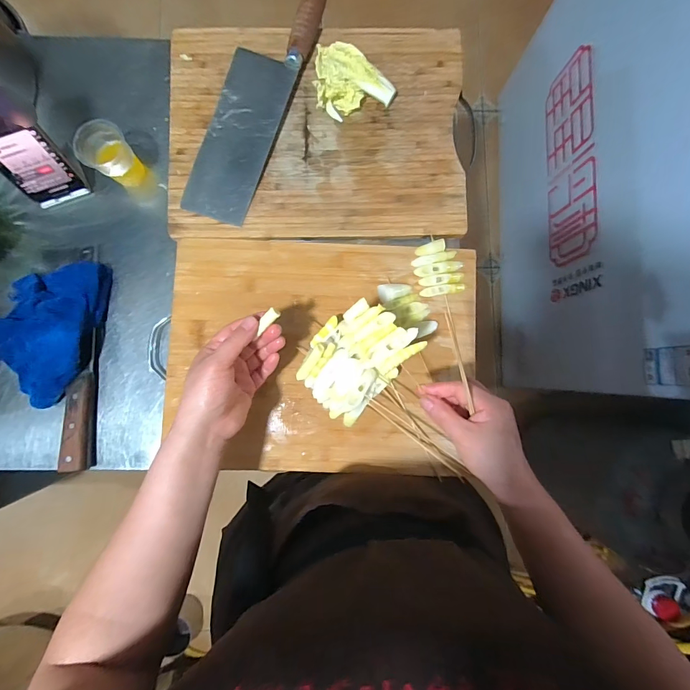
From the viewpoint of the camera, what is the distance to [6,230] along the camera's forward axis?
0.518m

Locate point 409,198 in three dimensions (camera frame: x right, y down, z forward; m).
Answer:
(0.086, -0.196, 0.491)

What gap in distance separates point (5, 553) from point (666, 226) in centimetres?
205.9

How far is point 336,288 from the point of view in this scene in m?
0.485

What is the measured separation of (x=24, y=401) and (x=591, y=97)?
1.263 metres

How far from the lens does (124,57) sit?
53.7 cm

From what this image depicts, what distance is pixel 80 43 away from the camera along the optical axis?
1.685 ft

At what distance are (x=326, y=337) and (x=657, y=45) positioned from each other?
0.840 metres

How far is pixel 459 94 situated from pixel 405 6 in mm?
1879

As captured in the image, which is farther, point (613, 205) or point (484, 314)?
point (484, 314)

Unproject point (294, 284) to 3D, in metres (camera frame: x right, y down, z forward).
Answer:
(-0.067, -0.079, 0.485)

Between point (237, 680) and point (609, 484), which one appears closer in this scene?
point (237, 680)

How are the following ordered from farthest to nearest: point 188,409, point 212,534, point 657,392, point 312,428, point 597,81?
point 597,81, point 657,392, point 212,534, point 312,428, point 188,409

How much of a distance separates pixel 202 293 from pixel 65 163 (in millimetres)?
244

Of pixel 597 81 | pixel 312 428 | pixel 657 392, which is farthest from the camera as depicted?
pixel 597 81

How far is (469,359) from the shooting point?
1.555ft

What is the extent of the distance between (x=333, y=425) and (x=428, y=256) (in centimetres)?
25.0

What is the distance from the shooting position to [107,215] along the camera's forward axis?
535 millimetres

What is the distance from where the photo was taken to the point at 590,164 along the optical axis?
0.852 metres

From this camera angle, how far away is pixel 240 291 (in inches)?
19.00

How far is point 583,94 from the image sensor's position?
35.40 inches

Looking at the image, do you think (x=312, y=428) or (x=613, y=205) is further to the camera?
(x=613, y=205)

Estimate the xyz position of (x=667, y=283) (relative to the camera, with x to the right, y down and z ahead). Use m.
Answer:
(0.564, -0.107, 0.643)
